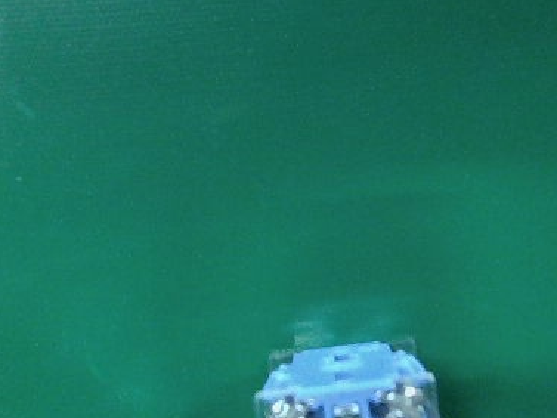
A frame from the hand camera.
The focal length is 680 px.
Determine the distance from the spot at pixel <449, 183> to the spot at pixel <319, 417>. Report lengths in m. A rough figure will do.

0.05

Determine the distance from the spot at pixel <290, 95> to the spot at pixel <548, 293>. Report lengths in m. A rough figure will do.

0.07

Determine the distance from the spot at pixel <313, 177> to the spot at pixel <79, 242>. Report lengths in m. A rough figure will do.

0.05

